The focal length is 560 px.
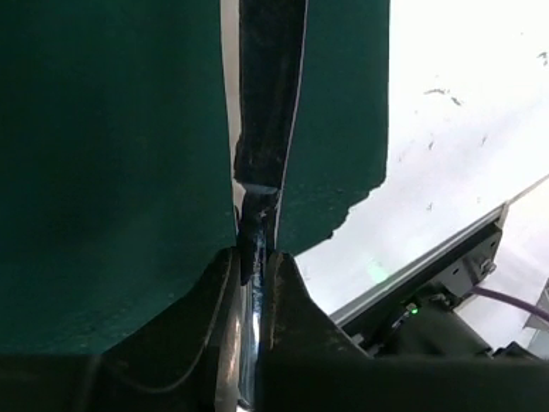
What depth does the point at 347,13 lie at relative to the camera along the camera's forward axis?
0.622 feet

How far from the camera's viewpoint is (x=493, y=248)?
43.8cm

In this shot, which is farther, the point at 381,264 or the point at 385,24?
the point at 381,264

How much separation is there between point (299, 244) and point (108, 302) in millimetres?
86

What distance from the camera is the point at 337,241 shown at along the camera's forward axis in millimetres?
299

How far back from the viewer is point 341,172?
239 mm

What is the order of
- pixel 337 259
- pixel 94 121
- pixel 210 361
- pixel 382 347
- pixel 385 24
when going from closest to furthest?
1. pixel 210 361
2. pixel 94 121
3. pixel 385 24
4. pixel 337 259
5. pixel 382 347

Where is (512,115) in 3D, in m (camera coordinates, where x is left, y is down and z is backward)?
(-0.142, -0.054, -0.328)

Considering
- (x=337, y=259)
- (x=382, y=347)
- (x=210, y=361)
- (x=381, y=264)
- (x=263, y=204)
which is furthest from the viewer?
(x=382, y=347)

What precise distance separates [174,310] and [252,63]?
51 mm

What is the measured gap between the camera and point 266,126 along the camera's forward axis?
0.389 ft

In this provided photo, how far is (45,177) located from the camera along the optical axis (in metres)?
0.16

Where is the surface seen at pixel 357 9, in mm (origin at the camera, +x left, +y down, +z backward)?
(-29, -68, -191)

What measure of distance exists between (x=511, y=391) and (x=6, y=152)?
14.5 cm

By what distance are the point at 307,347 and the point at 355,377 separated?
0.165ft

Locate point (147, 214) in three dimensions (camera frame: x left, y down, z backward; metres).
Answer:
(0.044, 0.003, -0.192)

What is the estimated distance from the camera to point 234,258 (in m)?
0.13

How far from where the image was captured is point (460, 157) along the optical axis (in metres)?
0.32

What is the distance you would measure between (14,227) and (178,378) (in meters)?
0.12

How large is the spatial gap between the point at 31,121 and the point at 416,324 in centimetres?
31.2

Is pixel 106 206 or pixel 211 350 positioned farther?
pixel 106 206

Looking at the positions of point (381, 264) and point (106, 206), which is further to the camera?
point (381, 264)

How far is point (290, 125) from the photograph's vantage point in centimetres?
12.0
